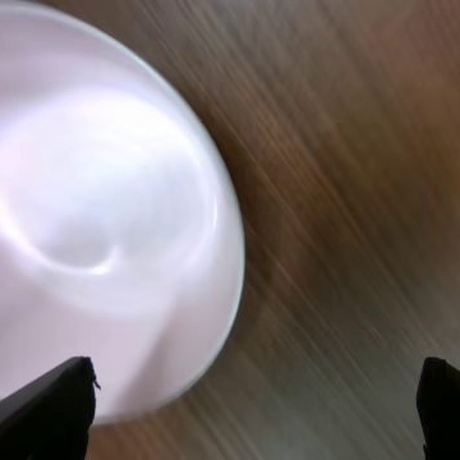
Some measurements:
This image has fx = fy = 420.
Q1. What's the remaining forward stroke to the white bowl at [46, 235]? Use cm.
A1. 8.4

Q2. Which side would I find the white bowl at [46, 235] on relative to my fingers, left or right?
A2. left

